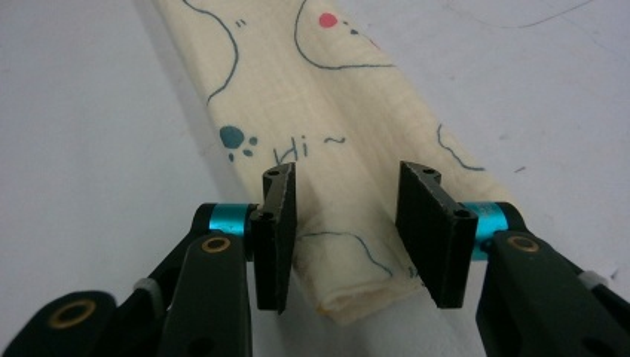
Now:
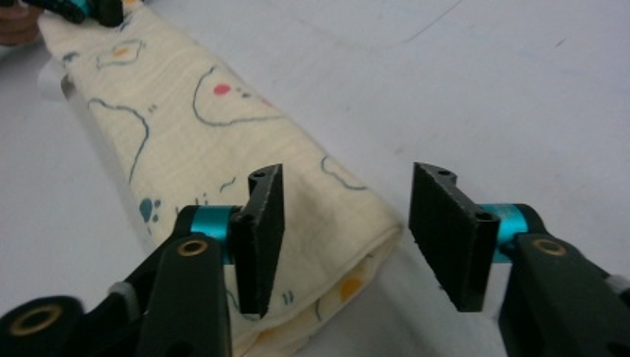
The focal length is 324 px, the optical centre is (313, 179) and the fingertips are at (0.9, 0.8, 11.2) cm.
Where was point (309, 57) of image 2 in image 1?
[414, 11]
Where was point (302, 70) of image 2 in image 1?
[405, 22]
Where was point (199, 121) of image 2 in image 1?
[302, 57]
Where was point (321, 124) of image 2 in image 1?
[422, 85]
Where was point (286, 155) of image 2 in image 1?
[400, 119]
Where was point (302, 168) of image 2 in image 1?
[416, 138]
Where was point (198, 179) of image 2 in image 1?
[297, 120]
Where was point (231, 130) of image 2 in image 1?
[339, 76]
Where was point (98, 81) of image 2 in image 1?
out of view
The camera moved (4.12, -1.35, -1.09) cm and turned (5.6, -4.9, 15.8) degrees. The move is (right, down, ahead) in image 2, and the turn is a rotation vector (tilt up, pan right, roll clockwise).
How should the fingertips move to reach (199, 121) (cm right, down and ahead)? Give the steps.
In image 1: (302, 57)
Lens distortion: small
Corrected for the turn = (302, 57) rotated by (-5.6, 4.9, -15.8) degrees = (302, 95)
Parallax in x = 302 − 199 = 103 px
Pixels from centre = 302 − 313 = -11 px
Depth = (focal length × move right − pixels from centre × move ahead) ÷ parallax = (324 × 4.12 − (-11) × (-1.09)) ÷ 103 = (1334.88 − 11.99) ÷ 103 = 1322.89 ÷ 103 = 12.8 cm
Right of the camera = (x − centre x) × depth ÷ focal length = (199 − 313) × 12.8 ÷ 324 = -4.5 cm
Down from the camera = (y − centre y) × depth ÷ focal length = (121 − 179) × 12.8 ÷ 324 = -2.3 cm
From the fingertips = (right, down, depth) − fingertips = (-4.5, -2.3, 12.8) − (0.9, 0.8, 11.2) = (-5.4, -3.1, 1.6) cm
Between the fingers? no
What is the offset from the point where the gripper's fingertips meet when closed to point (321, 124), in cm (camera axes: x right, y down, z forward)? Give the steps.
In image 1: (422, 85)
Lens distortion: small
Corrected for the turn = (422, 85) rotated by (-5.6, 4.9, -15.8) degrees = (424, 86)
Parallax in x = 424 − 321 = 103 px
Pixels from centre = 424 − 313 = 111 px
Depth = (focal length × move right − pixels from centre × move ahead) ÷ parallax = (324 × 4.12 − 111 × (-1.09)) ÷ 103 = (1334.88 − (-120.99)) ÷ 103 = 1455.87 ÷ 103 = 14.1 cm
Right of the camera = (x − centre x) × depth ÷ focal length = (321 − 313) × 14.1 ÷ 324 = 0.3 cm
Down from the camera = (y − centre y) × depth ÷ focal length = (124 − 179) × 14.1 ÷ 324 = -2.4 cm
From the fingertips = (right, down, depth) − fingertips = (0.3, -2.4, 14.1) − (0.9, 0.8, 11.2) = (-0.6, -3.2, 2.9) cm
Between the fingers? no
